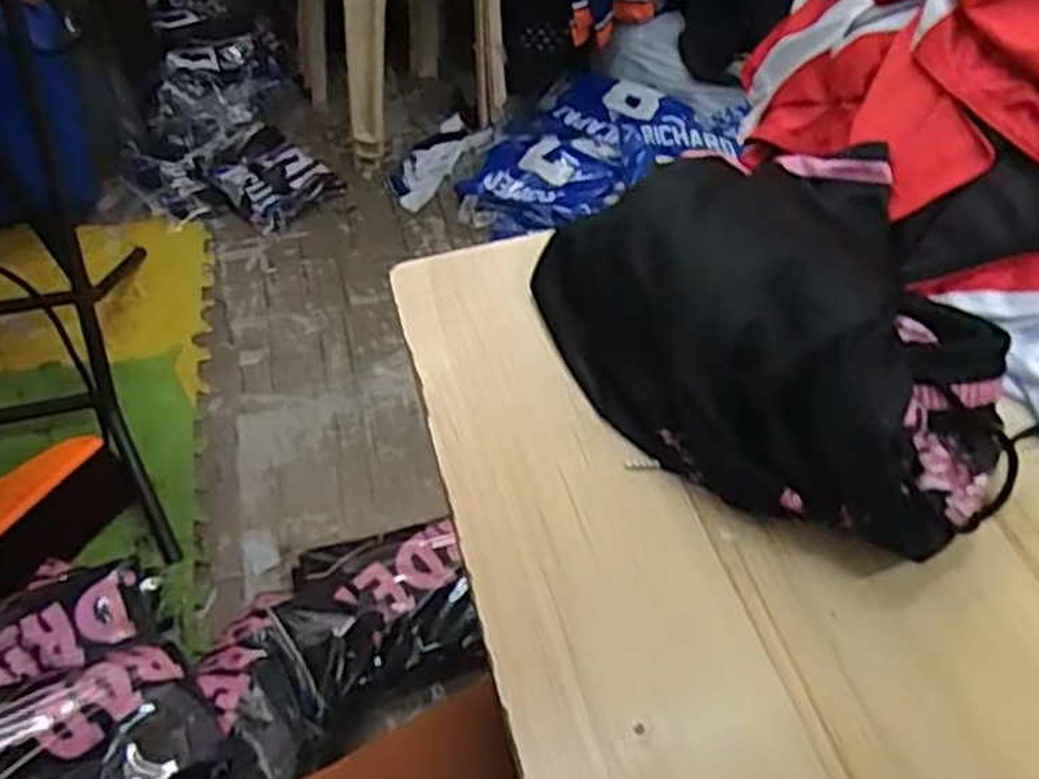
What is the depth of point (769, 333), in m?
0.475
